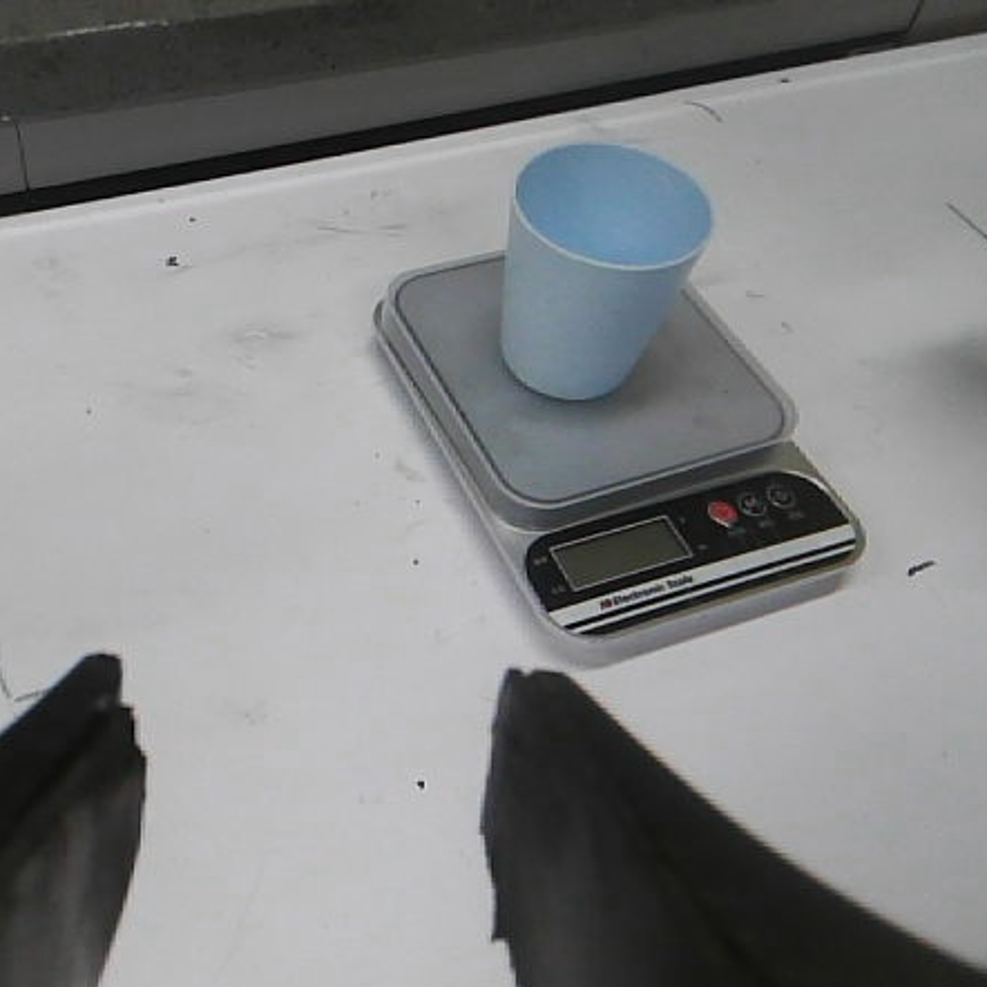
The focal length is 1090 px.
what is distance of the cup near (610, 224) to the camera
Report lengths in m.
0.445
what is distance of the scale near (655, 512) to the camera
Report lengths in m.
0.446
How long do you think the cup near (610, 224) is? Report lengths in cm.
10.2
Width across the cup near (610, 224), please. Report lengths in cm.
6.7
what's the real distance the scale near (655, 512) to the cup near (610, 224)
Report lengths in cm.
11.8
